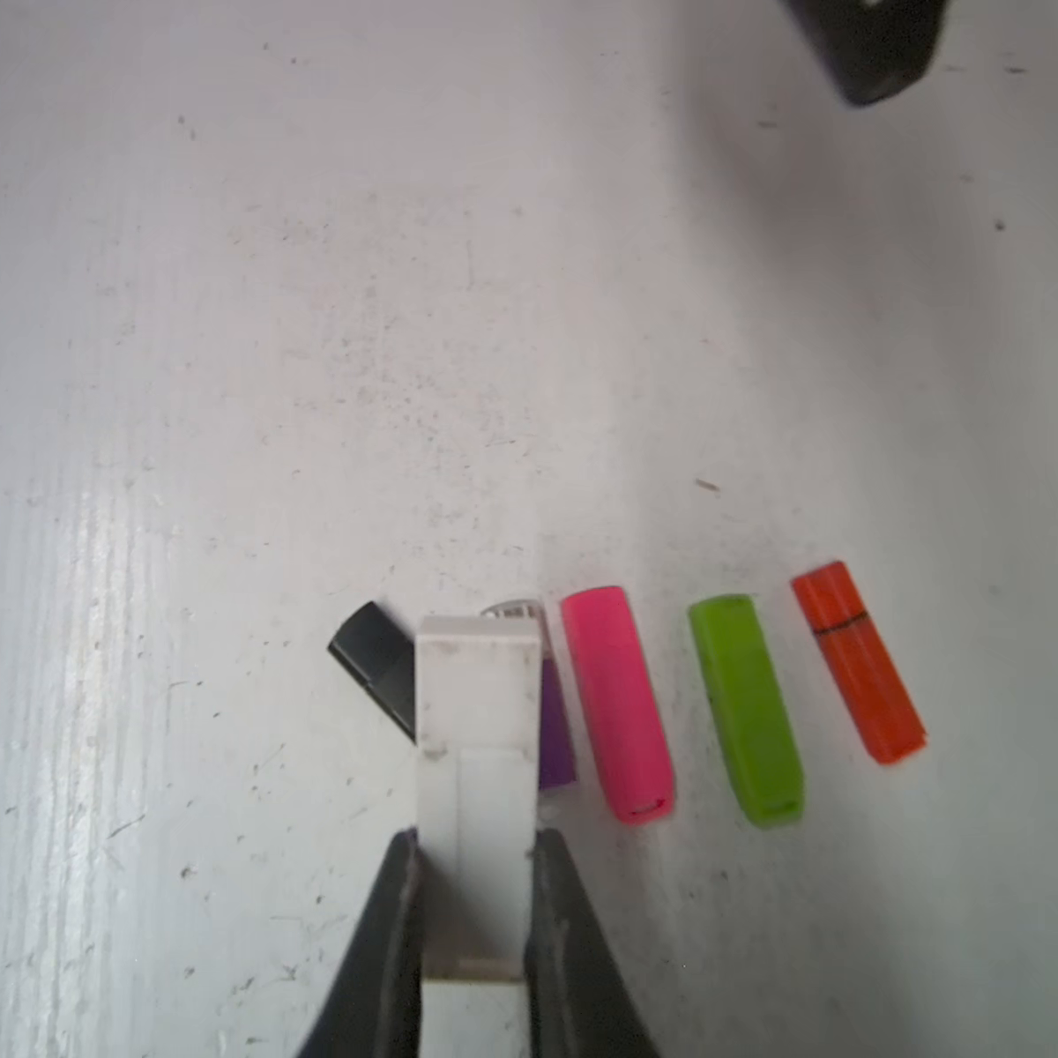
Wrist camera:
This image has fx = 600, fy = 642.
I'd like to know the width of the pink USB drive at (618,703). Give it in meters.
0.02 m
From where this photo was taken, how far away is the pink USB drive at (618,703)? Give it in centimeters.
16 cm
